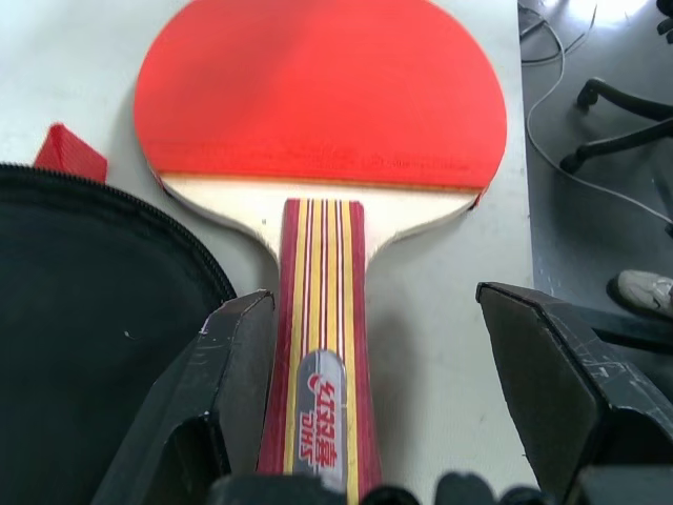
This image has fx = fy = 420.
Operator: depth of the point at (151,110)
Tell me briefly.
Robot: Maybe 6.2 in.
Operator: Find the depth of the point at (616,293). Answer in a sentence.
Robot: The camera is 36.8 in from the point at (616,293).
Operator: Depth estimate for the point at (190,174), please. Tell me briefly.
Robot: Roughly 5.8 in from the viewpoint.
